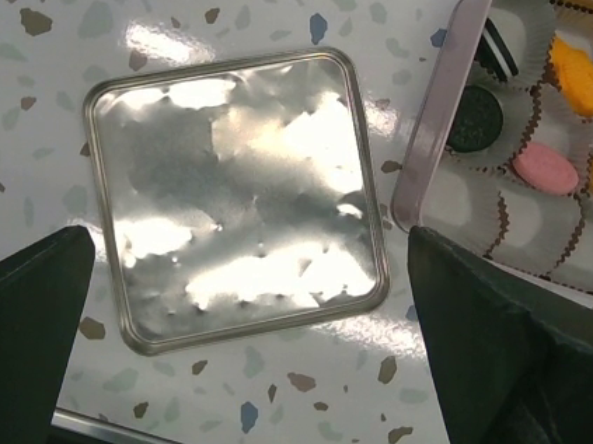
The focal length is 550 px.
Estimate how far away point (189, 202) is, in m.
0.37
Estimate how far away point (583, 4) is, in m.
0.35
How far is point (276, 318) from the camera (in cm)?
37.7
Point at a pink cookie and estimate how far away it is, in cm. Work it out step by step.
Position in the image: (541, 167)
Edges: (523, 151), (571, 191)
Size in pixels = √((571 − 523)² + (191 − 151)²) = 62 px
Physical size ≈ 4.1 cm
Depth = focal length × physical size ÷ size in pixels = 550 × 4.1 ÷ 62 = 36.4 cm
